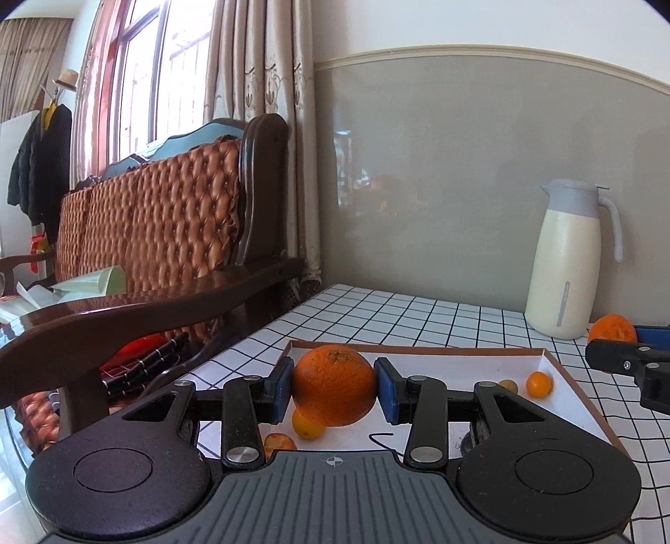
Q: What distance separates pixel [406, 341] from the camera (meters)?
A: Roughly 0.468 m from the viewpoint.
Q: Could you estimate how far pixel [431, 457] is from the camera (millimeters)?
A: Estimated at 60 mm.
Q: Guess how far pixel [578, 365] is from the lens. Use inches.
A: 14.2 in.
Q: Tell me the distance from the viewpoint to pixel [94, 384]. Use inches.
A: Roughly 12.3 in from the viewpoint.
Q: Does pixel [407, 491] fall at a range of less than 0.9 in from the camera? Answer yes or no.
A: no
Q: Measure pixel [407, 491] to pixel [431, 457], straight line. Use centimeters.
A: Just about 1.3 cm.
